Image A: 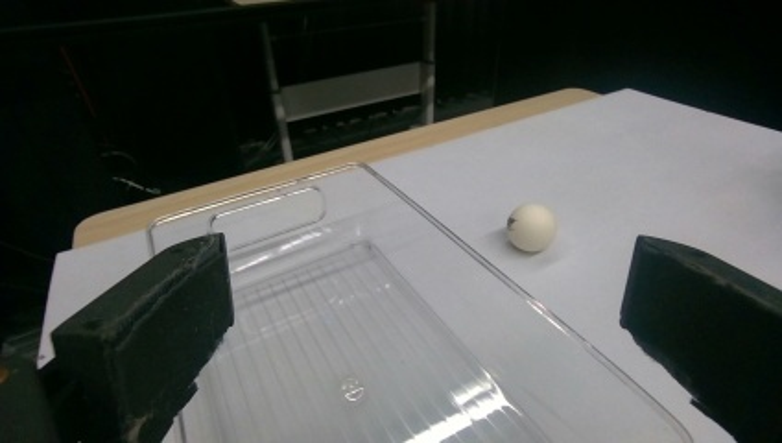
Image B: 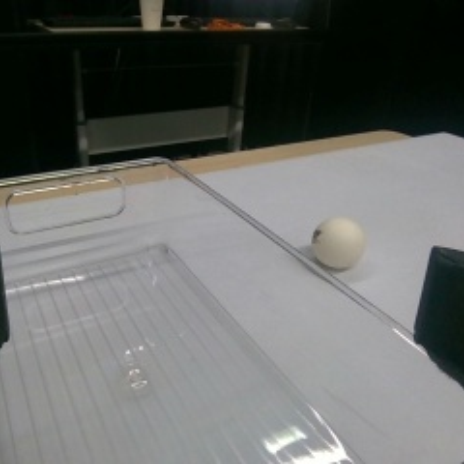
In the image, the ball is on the right.
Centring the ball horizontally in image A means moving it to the left.
